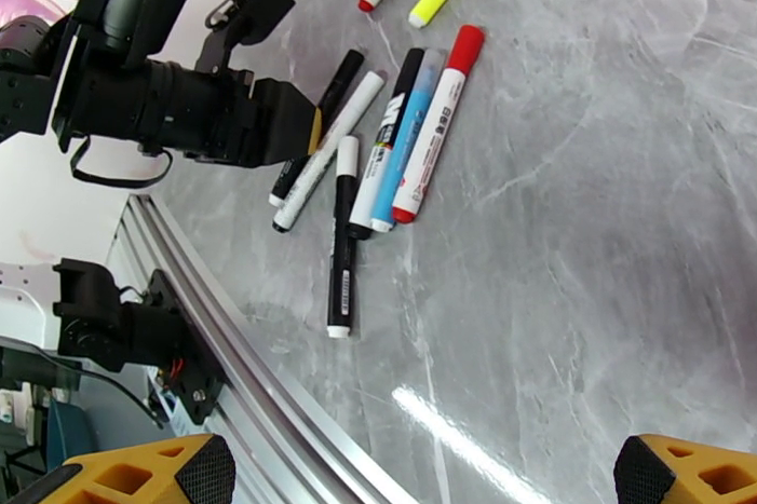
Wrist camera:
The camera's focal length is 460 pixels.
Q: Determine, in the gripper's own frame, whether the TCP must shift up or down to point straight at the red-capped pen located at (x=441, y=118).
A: Go up.
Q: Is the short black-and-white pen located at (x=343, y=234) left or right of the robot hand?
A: Pretty sure it's left.
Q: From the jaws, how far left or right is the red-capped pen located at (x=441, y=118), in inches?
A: 0.4 inches right, approximately.
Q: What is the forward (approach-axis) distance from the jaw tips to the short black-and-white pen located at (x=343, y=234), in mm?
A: 218 millimetres.
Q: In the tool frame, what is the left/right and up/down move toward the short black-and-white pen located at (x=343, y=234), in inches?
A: Go 2.1 inches left and 2.0 inches down.
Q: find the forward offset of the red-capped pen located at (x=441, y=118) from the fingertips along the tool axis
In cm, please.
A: 23.3 centimetres more.
